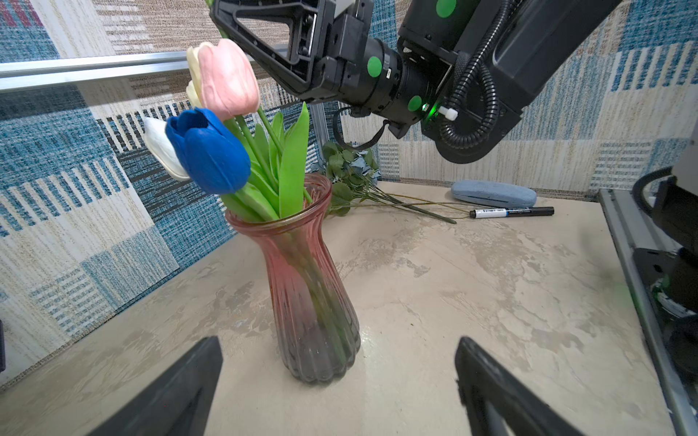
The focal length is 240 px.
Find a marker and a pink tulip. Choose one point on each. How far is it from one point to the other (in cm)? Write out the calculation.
Marker: at (520, 211), depth ≈ 48.6 cm
Pink tulip: at (229, 96), depth ≈ 16.1 cm
Gap in the image plane ≈ 44.4 cm
Depth gap = 48.6 − 16.1 = 32.5 cm
Straight-line distance = √(gap in the image plane² + depth gap²) = √(44.4² + 32.5²) = 55.0 cm
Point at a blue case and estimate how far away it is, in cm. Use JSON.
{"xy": [498, 194], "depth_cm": 51.7}
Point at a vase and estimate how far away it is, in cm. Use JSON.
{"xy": [316, 321], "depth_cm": 25.5}
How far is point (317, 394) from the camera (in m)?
0.284
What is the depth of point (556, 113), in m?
0.504
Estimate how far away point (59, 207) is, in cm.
41.7
